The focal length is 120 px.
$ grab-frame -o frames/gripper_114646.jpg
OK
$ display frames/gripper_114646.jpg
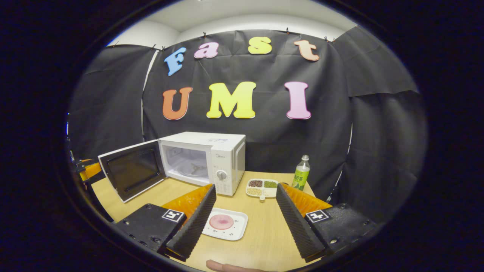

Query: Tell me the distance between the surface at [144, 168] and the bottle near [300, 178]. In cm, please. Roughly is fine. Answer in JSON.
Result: {"value_cm": 74}
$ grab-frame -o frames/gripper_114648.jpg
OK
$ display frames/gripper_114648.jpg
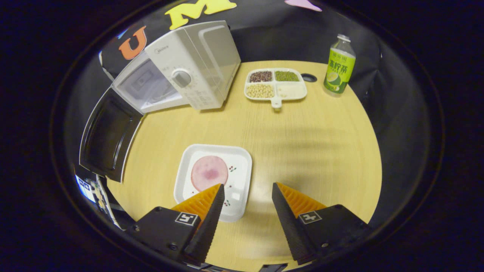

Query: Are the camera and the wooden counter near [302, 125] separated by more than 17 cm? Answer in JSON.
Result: {"value": true}
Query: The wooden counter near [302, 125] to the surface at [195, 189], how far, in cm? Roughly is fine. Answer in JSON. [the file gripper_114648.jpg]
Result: {"value_cm": 27}
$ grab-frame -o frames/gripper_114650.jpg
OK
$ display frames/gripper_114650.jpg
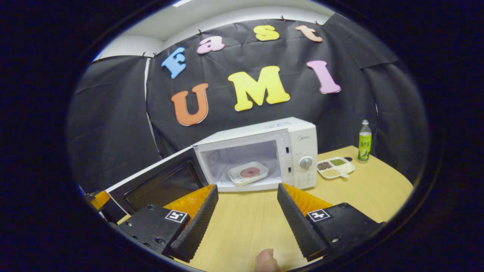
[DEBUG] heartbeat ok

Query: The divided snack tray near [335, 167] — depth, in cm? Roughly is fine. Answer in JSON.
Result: {"value_cm": 43}
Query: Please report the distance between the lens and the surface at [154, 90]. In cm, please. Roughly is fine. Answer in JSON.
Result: {"value_cm": 77}
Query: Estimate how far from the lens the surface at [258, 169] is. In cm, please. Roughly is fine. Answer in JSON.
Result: {"value_cm": 54}
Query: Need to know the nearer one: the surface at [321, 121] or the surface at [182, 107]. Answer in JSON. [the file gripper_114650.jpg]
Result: {"value": "surface at [321, 121]"}
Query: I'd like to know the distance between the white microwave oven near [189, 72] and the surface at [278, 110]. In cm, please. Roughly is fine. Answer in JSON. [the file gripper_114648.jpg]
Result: {"value_cm": 21}
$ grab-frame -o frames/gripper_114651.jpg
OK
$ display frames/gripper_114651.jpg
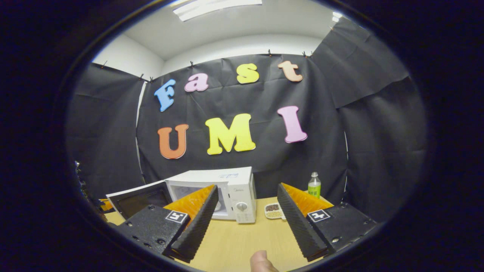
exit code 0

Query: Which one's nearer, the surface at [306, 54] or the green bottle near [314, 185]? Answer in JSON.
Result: {"value": "green bottle near [314, 185]"}
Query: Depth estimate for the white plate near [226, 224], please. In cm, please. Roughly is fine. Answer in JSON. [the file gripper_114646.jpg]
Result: {"value_cm": 31}
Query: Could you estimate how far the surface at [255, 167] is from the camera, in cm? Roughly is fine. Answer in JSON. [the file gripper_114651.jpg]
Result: {"value_cm": 82}
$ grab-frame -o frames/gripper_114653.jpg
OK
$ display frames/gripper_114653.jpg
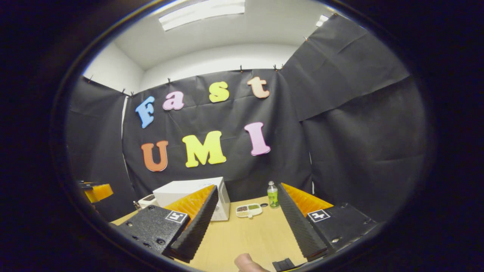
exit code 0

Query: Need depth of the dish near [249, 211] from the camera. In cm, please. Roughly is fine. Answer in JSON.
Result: {"value_cm": 62}
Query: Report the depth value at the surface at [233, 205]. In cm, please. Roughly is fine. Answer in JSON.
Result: {"value_cm": 77}
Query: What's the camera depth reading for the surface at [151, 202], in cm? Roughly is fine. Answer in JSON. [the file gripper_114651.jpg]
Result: {"value_cm": 33}
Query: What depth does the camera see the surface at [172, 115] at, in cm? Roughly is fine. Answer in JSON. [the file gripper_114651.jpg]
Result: {"value_cm": 92}
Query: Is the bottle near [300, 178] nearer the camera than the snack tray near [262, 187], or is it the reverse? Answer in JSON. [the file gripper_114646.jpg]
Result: {"value": "bottle"}
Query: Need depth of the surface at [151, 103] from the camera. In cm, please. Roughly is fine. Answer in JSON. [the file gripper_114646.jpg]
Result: {"value_cm": 88}
